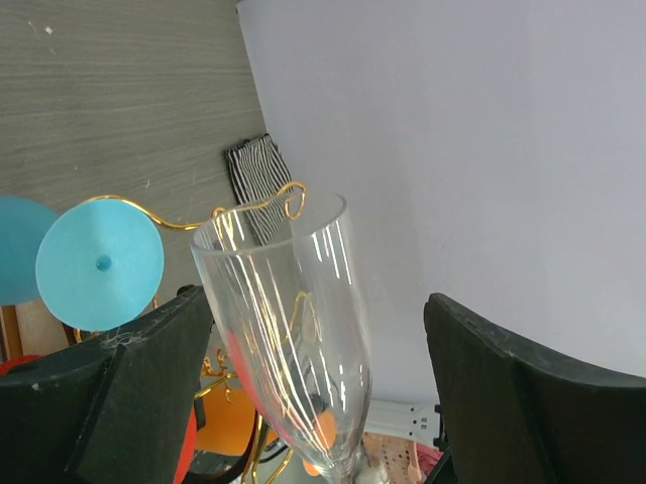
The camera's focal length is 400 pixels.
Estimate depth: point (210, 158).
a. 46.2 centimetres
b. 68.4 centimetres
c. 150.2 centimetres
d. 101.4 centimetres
b. 68.4 centimetres
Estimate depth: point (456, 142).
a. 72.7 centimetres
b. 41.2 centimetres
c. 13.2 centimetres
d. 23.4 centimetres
a. 72.7 centimetres
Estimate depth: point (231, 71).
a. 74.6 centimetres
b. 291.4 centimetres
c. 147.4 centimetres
a. 74.6 centimetres
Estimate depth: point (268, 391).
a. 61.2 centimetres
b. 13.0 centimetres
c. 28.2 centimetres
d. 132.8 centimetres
b. 13.0 centimetres
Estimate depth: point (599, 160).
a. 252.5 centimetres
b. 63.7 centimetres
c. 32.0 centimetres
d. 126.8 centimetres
b. 63.7 centimetres
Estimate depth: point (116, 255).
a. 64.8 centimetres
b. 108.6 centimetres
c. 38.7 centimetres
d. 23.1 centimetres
d. 23.1 centimetres
